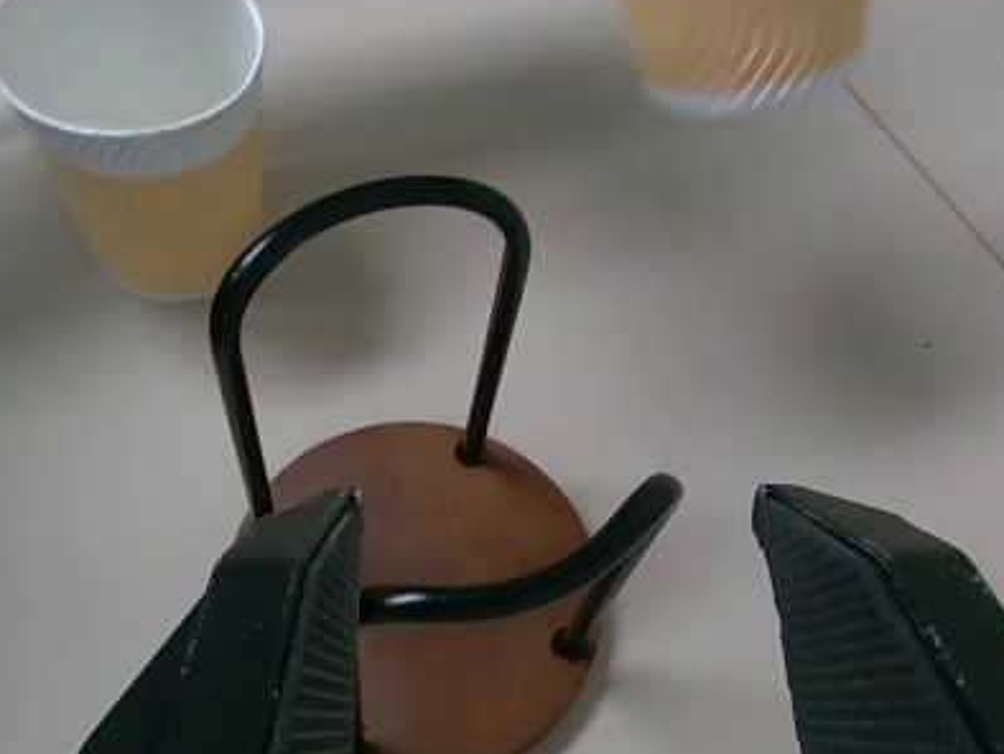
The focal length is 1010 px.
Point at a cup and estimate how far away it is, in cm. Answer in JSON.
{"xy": [123, 47], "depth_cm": 30.0}
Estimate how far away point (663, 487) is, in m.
0.179
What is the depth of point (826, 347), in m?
0.344
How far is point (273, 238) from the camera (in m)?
0.191
